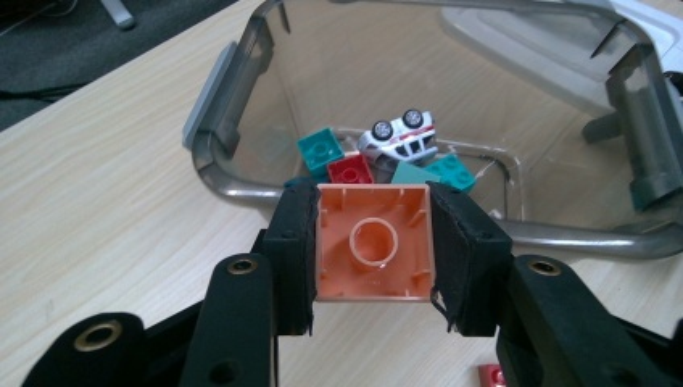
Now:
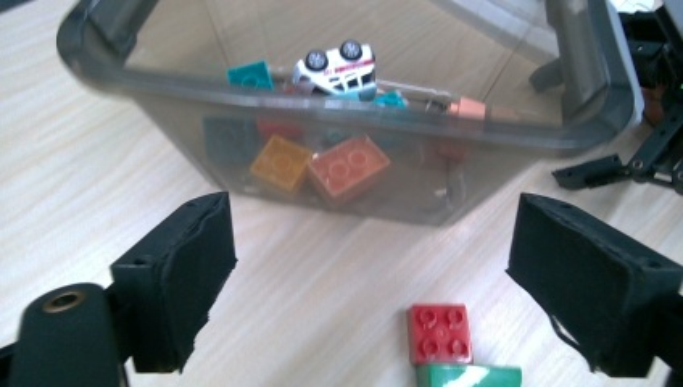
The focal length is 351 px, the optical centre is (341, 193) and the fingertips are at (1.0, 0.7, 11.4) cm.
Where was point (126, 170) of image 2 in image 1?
[210, 231]
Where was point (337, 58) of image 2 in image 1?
[401, 127]
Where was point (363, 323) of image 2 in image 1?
[438, 378]
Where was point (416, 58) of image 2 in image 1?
[468, 112]
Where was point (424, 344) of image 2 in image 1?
out of view
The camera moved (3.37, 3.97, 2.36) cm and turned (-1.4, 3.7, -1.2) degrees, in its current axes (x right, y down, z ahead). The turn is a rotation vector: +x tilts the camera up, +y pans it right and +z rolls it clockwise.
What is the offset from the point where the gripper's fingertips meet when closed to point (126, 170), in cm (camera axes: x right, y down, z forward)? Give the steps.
In image 1: (210, 231)
Lens distortion: small
Corrected for the turn = (210, 231) rotated by (1.4, -3.7, 1.2) degrees = (183, 220)
Parallax in x = 183 − 126 = 57 px
Pixels from centre = 183 − 341 = -158 px
Depth = (focal length × move right − pixels from centre × move ahead) / parallax = (351 × 3.37 − (-158) × 2.36) / 57 = (1182.87 − (-372.88)) / 57 = 1555.75 / 57 = 27.3 cm
Right of the camera = (x − centre x) × depth / focal length = (126 − 341) × 27.3 / 351 = -16.7 cm
Down from the camera = (y − centre y) × depth / focal length = (170 − 193) × 27.3 / 351 = -1.8 cm
Offset = (right, down, depth) − fingertips = (-16.7, -1.8, 27.3) − (1.0, 0.7, 11.4) = (-17.7, -2.5, 15.9) cm
Between the fingers? no
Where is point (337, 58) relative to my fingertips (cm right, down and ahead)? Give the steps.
In image 1: (401, 127)
Lens distortion: small
Corrected for the turn = (401, 127) rotated by (1.4, -3.7, 1.2) degrees = (380, 120)
Parallax in y = 120 − 58 = 62 px
Pixels from centre = 120 − 193 = -73 px
Depth = (focal length × move down − pixels from centre × move ahead) / parallax = (351 × 3.97 − (-73) × 2.36) / 62 = (1393.47 − (-172.28)) / 62 = 1565.75 / 62 = 25.3 cm
Right of the camera = (x − centre x) × depth / focal length = (337 − 341) × 25.3 / 351 = -0.3 cm
Down from the camera = (y − centre y) × depth / focal length = (58 − 193) × 25.3 / 351 = -9.7 cm
Offset = (right, down, depth) − fingertips = (-0.3, -9.7, 25.3) − (1.0, 0.7, 11.4) = (-1.3, -10.4, 13.9) cm
Between the fingers? no
